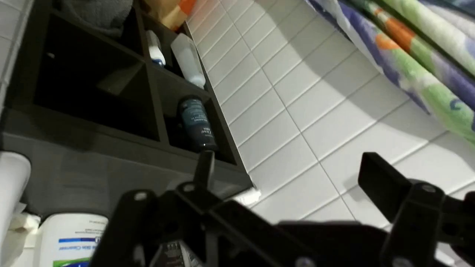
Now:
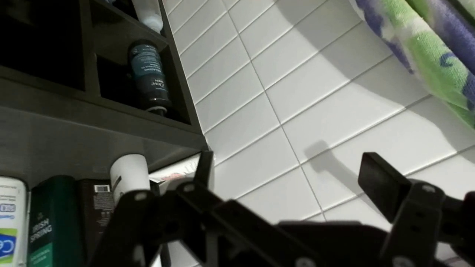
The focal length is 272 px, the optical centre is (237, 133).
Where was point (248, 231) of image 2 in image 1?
on the gripper
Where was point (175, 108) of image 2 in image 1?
[221, 152]
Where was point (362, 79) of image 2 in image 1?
[387, 119]
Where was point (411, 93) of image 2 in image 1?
[432, 129]
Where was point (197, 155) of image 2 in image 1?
[244, 192]
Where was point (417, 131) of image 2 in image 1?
[442, 161]
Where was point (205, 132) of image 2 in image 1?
[248, 171]
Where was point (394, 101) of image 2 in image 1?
[418, 137]
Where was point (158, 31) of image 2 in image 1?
[202, 87]
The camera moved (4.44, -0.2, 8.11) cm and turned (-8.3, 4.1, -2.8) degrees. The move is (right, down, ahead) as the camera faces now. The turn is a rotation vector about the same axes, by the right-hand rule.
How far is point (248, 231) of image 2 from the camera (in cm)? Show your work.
Match in image 1: it moves with the camera, so can't triangulate
Estimated depth ≈ 8.4 cm
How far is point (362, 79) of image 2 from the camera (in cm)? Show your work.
Match in image 1: (387, 119)
Lens distortion: small
Corrected for the turn = (387, 119) rotated by (8.3, -4.1, 2.8) degrees = (366, 87)
Shift in y = 87 − 79 = 8 px, too small to triangulate
Estimated depth ≈ 40.1 cm
